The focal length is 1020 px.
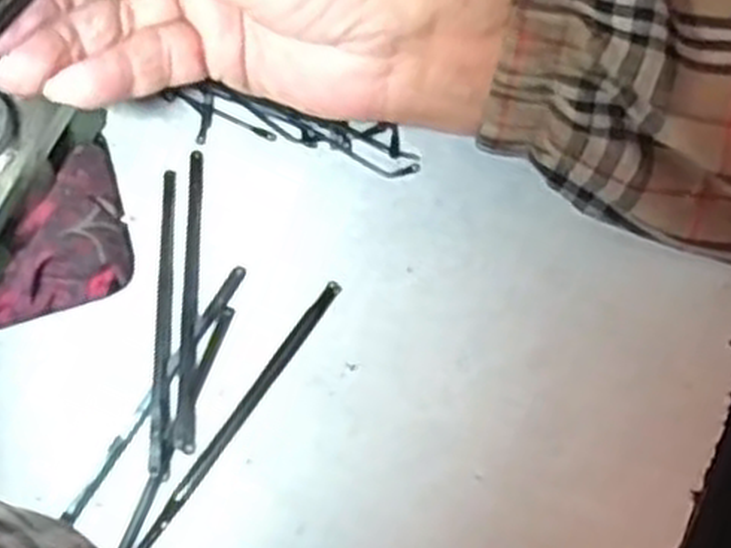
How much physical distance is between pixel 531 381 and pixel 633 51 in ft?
0.33

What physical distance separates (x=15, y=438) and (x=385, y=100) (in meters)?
0.15

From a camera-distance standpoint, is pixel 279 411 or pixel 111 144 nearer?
pixel 279 411

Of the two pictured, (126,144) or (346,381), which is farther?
(126,144)

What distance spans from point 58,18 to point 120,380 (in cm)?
10.8

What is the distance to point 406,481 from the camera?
0.964ft

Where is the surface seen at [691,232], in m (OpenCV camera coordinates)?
(0.096, -0.012, 0.297)

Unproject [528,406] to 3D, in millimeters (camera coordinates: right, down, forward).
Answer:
(49, 39, 302)

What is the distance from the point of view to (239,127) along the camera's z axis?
0.34 metres

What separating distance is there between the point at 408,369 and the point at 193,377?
0.07 m

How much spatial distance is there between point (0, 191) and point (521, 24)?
0.16 m

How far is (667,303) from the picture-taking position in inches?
12.31

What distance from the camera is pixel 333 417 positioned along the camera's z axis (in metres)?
0.30

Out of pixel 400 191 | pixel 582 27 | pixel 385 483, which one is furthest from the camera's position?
pixel 400 191

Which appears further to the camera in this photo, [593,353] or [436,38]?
[593,353]

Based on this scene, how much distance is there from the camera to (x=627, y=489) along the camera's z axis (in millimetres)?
293

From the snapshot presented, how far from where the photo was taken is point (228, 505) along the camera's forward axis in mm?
295

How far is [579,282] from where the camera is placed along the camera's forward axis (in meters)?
0.32

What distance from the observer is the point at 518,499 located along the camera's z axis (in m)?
0.29

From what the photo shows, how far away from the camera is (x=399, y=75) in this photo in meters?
0.28

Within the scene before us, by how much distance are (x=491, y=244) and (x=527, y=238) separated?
0.038ft

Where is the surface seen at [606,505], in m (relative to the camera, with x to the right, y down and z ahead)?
(0.069, 0.066, 0.292)

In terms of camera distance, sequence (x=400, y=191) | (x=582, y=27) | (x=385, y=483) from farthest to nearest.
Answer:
(x=400, y=191), (x=385, y=483), (x=582, y=27)
